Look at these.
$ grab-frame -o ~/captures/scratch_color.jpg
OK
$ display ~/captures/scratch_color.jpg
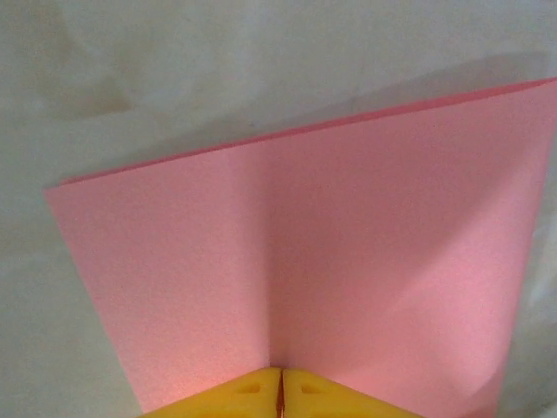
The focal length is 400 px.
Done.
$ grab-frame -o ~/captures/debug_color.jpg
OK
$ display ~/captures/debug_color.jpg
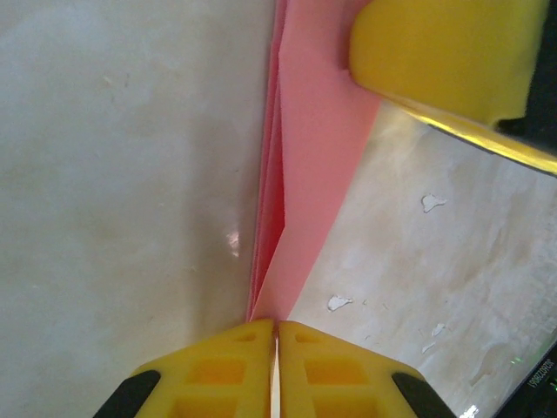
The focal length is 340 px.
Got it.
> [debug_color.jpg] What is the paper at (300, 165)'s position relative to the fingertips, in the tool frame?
For the jaws to reach the paper at (300, 165), they need to travel 0.6 cm right, 4.5 cm up and 1.3 cm forward.
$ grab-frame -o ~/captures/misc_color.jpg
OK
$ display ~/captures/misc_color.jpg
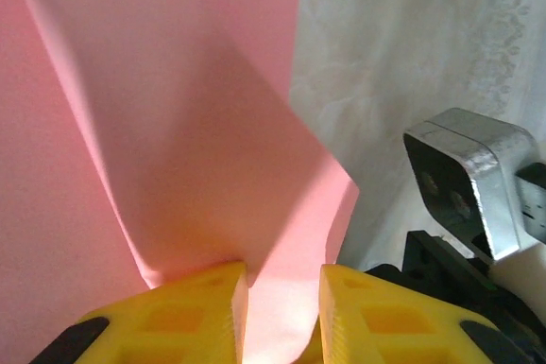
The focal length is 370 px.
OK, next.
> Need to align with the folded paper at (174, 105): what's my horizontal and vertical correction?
To line the gripper up with the folded paper at (174, 105), it should move 2.3 cm left and 4.6 cm up.
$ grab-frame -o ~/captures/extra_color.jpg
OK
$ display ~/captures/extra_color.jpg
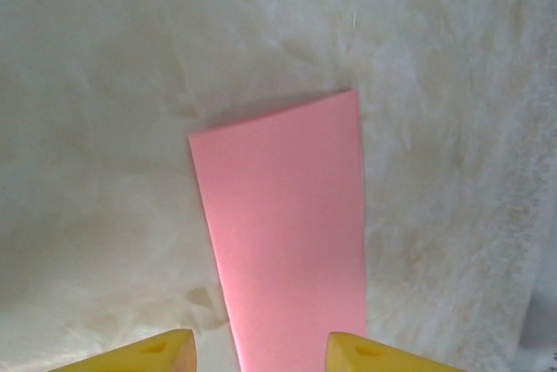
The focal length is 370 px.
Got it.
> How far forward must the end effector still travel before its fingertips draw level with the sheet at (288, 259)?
The approach depth from the fingertips to the sheet at (288, 259) is about 7.7 cm.
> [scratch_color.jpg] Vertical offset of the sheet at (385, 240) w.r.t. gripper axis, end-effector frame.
In the tool frame, the up-or-down offset from the tool line to the sheet at (385, 240) is 3.6 cm up.
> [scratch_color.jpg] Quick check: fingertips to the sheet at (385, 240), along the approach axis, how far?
Moving straight along its axis, the tool tip reaches the level of the sheet at (385, 240) after 0.6 cm.
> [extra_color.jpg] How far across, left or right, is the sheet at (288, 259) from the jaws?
For the fingers to line up with the sheet at (288, 259), the hand should shift 1.3 cm right.
